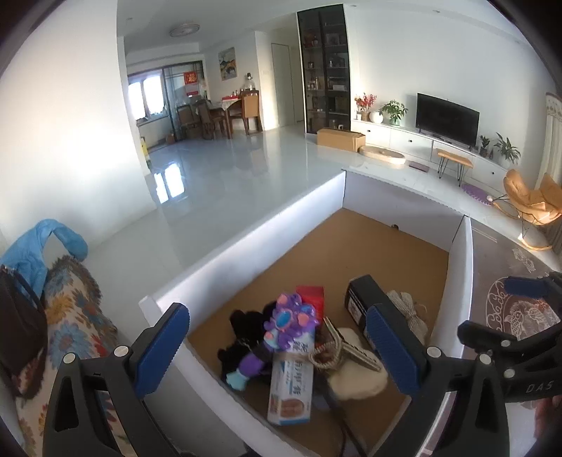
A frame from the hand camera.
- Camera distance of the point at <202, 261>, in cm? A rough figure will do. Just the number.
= 30
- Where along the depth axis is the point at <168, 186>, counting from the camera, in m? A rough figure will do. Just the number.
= 2.58
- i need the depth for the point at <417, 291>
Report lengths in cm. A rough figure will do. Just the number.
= 33
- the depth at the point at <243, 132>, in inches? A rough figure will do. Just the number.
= 164
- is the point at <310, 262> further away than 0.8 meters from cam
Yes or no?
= No.
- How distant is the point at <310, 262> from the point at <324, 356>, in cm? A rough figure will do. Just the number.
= 22
